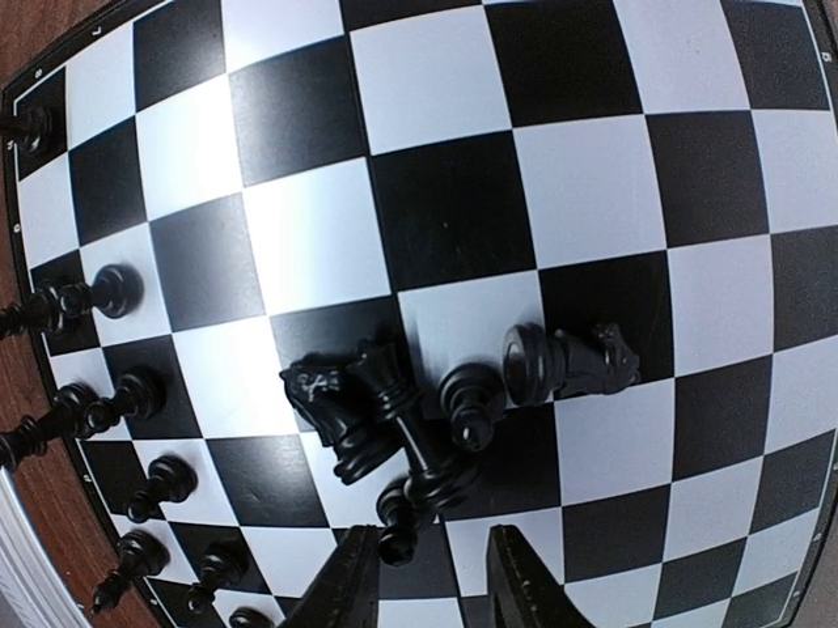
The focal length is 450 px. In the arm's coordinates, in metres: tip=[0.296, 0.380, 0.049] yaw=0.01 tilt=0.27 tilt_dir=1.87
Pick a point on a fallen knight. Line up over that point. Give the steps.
Fallen knight: at (576, 360)
Going straight down, the gripper lands at: (435, 524)
Gap right in the picture ≈ 0.029 m
Gap up in the picture ≈ 0.044 m
Picture right, in the arm's axes = (cos(yaw), sin(yaw)) = (cos(0.01), sin(0.01)) = (1.000, 0.010)
Picture up, in the arm's axes = (-sin(yaw), cos(yaw)) = (-0.010, 1.000)
Move = gap right × picture right + gap up × picture up = 0.029 × (1.000, 0.010) + 0.044 × (-0.010, 1.000) = (0.029, 0.044) m
New position = tip + move = (0.296, 0.380) + (0.029, 0.044) = (0.325, 0.424) m
Distance to move = √(0.029² + 0.044²) = 0.053 m
Lined up already (within 0.02 m)? 0.053 ≥ 0.02, so no
